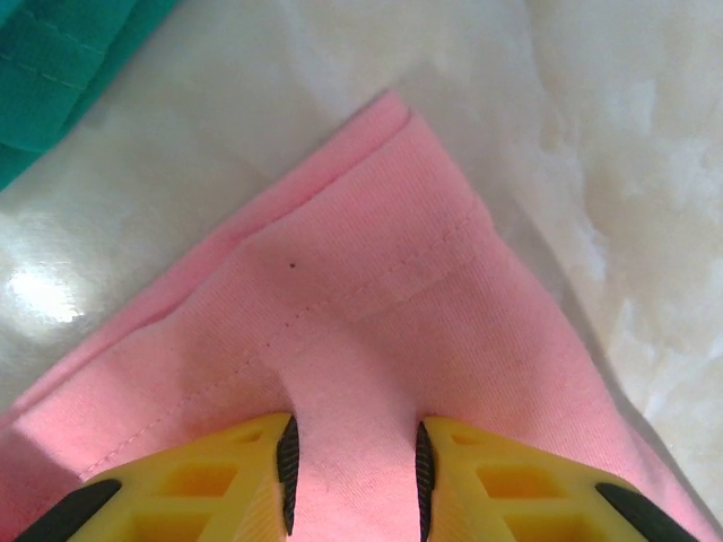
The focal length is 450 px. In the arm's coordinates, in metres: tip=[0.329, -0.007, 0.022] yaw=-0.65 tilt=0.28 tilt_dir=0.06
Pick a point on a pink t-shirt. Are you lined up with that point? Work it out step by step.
Pink t-shirt: pixel (373, 305)
Where the gripper would land: (352, 423)
Gap right in the picture ≈ 0.004 m
Gap up in the picture ≈ 0.027 m
Picture right, in the arm's axes = (cos(yaw), sin(yaw)) = (cos(-0.65), sin(-0.65)) = (0.796, -0.605)
Picture up, in the arm's axes = (-sin(yaw), cos(yaw)) = (0.605, 0.796)
Move = gap right × picture right + gap up × picture up = 0.004 × (0.796, -0.605) + 0.027 × (0.605, 0.796) = (0.020, 0.019) m
Goal = tip + move = (0.329, -0.007) + (0.020, 0.019) = (0.349, 0.012) m
Distance to move = √(0.020² + 0.019²) = 0.028 m
Lined up (within 0.02 m)? 0.028 ≥ 0.02, so no
